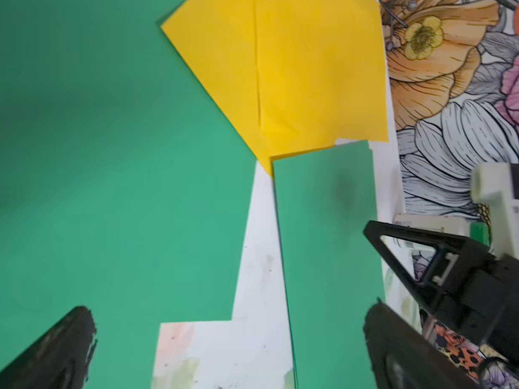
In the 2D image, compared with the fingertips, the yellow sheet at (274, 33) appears higher.
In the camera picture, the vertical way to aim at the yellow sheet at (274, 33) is up.
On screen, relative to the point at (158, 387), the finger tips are higher.
